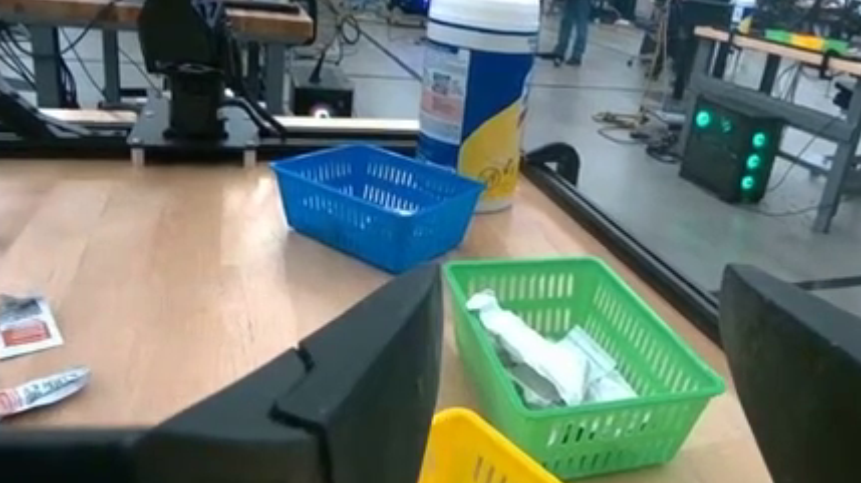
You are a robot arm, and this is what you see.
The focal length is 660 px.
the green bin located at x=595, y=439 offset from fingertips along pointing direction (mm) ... 175
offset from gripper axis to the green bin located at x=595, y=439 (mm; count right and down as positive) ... 31, 182
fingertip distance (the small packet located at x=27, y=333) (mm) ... 419
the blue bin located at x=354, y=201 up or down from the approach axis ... down
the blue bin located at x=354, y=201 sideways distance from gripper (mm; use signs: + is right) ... -138
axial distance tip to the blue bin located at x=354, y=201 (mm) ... 388
